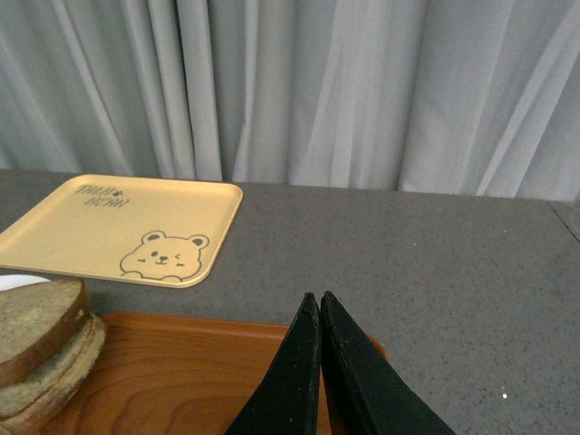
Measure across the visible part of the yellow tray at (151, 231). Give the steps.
Physical span ≈ 31.2 cm
Opposite edges: (15, 222), (224, 237)
Apparent span = √((224 - 15)² + (237 - 222)²) = 210 px
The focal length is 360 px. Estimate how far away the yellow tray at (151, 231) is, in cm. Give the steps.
Depth = focal length · physical span / apparent span = 360 · 31.2 / 210 = 53.5 cm
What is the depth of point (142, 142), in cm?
62.2
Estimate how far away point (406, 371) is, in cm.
34.1
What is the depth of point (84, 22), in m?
0.51
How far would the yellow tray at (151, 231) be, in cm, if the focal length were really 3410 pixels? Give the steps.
Depth = focal length · physical span / apparent span = 3410 · 31.2 / 210 = 506.6 cm
